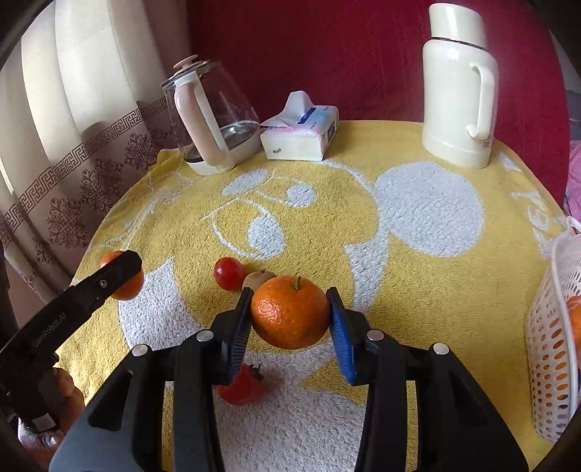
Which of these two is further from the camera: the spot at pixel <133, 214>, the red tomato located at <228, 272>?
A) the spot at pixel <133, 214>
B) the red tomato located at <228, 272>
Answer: A) the spot at pixel <133, 214>
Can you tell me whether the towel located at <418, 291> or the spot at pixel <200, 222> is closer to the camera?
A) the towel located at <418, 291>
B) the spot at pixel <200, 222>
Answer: A) the towel located at <418, 291>
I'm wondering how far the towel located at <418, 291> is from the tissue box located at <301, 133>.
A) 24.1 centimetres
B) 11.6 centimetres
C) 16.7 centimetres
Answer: A) 24.1 centimetres
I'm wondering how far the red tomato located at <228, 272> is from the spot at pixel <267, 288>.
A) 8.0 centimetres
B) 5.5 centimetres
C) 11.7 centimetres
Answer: A) 8.0 centimetres
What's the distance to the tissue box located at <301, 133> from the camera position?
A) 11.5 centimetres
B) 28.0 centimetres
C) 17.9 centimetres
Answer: B) 28.0 centimetres
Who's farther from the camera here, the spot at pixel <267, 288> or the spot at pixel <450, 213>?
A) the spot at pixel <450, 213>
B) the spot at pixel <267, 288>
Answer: A) the spot at pixel <450, 213>
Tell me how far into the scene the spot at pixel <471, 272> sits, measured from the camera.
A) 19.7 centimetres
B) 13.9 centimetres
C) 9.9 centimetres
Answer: B) 13.9 centimetres
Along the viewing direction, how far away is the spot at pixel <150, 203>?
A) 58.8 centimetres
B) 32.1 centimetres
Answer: B) 32.1 centimetres
